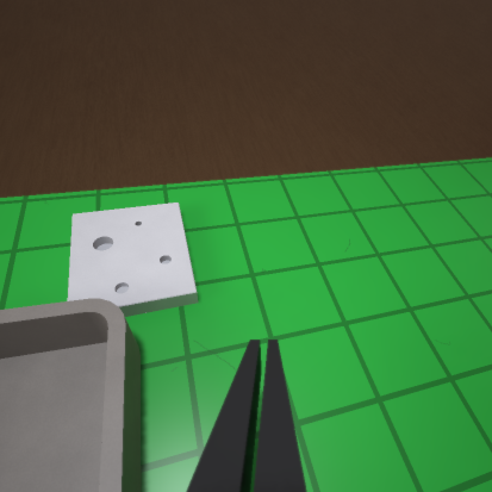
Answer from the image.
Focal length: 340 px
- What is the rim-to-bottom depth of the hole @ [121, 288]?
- approximately 0.4 centimetres
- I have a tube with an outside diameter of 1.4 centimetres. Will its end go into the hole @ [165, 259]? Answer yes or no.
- no
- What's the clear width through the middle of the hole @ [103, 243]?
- approximately 1.3 centimetres
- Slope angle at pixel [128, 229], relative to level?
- approximately 0 degrees
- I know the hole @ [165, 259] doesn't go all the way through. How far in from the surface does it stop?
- approximately 0.5 centimetres
